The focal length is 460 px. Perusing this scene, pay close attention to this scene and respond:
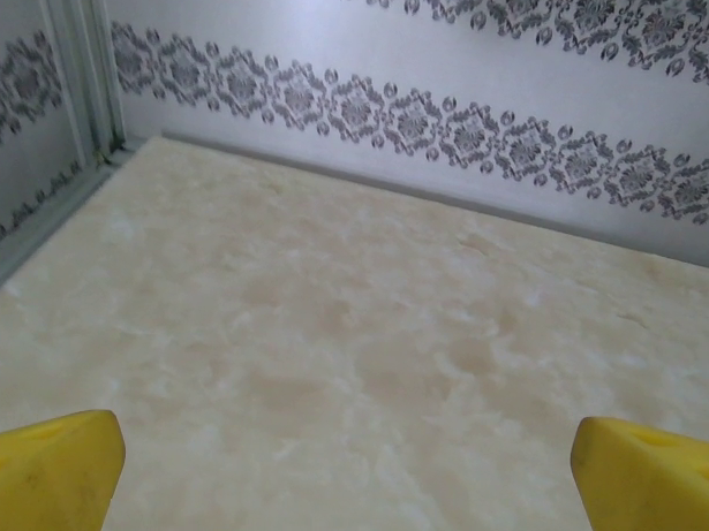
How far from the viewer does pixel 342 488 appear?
10.35 inches

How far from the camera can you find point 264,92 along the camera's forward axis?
0.464 m

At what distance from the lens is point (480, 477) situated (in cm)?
28.3

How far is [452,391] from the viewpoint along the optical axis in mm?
327

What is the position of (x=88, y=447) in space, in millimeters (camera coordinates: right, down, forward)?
(-49, 34, 82)

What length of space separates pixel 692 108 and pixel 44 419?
0.566 m

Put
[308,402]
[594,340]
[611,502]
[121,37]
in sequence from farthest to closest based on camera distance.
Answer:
[121,37] > [594,340] > [308,402] > [611,502]

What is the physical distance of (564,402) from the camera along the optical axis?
33.7 cm

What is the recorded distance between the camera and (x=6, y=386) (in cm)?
26.8

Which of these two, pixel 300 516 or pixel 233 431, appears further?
pixel 233 431

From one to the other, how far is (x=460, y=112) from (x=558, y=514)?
0.350m

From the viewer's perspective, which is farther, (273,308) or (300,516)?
(273,308)

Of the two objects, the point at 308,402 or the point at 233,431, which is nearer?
the point at 233,431

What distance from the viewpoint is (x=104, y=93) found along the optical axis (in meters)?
0.472

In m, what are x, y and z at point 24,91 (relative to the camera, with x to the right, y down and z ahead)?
(-0.292, -0.154, 0.393)

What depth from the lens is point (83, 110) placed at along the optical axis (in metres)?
0.465

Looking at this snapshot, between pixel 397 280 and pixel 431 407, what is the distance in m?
0.122

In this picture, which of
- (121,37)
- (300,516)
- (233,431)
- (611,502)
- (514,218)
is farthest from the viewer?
(514,218)

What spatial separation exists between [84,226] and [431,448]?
329 mm

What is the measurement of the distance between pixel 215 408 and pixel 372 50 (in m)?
0.339

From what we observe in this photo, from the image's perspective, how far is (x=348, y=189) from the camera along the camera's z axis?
0.486 metres

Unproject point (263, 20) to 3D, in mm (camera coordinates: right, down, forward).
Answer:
(-84, -226, 417)
